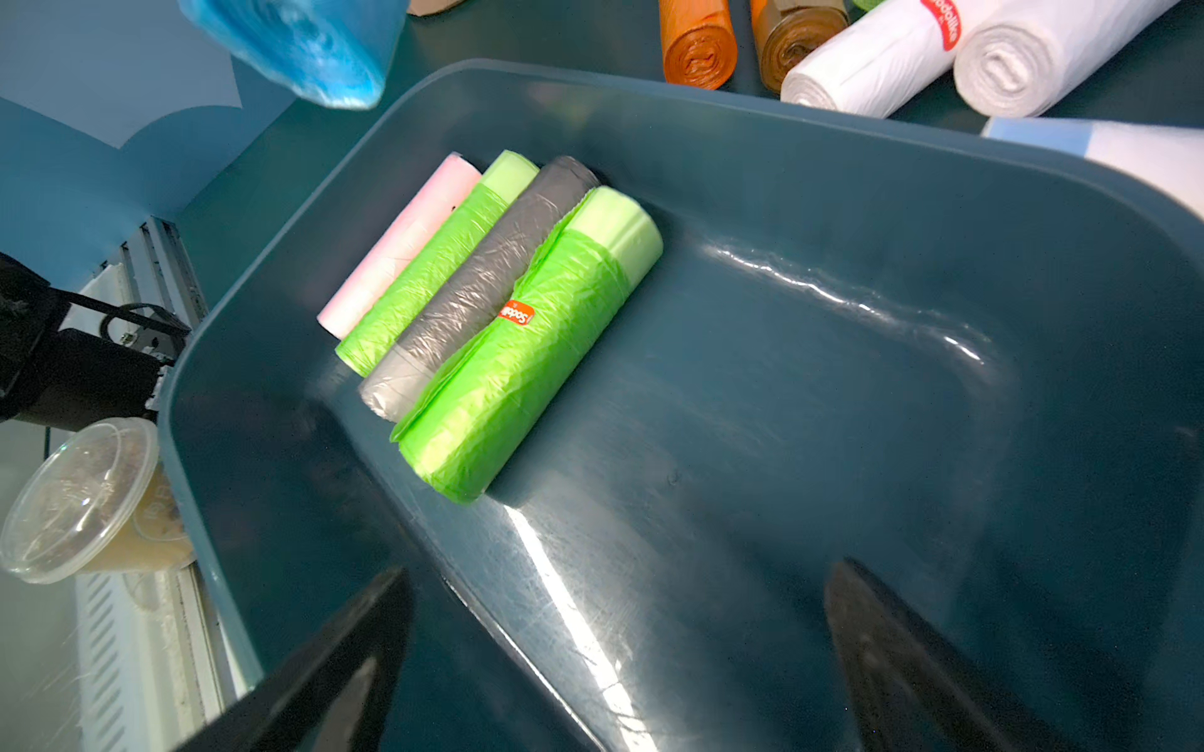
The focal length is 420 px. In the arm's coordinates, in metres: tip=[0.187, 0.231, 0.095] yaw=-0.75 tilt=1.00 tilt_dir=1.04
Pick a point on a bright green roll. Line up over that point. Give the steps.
Bright green roll: pixel (512, 170)
Where the gripper would land: (683, 604)
Offset right in the picture ≈ -0.076 m
Offset up in the picture ≈ 0.211 m
Picture right, in the arm's axes = (cos(yaw), sin(yaw)) = (cos(-0.75), sin(-0.75)) = (0.732, -0.682)
Picture up, in the arm's axes = (-sin(yaw), cos(yaw)) = (0.682, 0.732)
Move = offset right * picture right + offset up * picture up = -0.076 * (0.732, -0.682) + 0.211 * (0.682, 0.732) = (0.088, 0.206) m
Goal = tip + move = (0.187, 0.231) + (0.088, 0.206) = (0.275, 0.437) m
Distance to move = sqrt(0.088^2 + 0.206^2) = 0.224 m
Lined up to begin with (within 0.02 m)? 0.224 >= 0.02, so no
